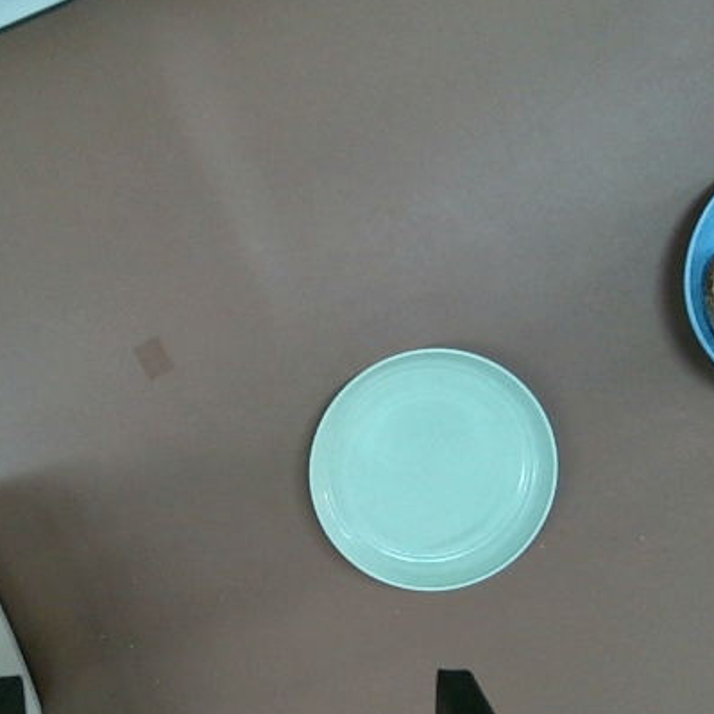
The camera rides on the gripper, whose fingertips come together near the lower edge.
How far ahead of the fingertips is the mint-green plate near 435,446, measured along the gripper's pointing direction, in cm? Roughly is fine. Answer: Approx. 41 centimeters.
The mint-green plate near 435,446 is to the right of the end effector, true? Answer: yes
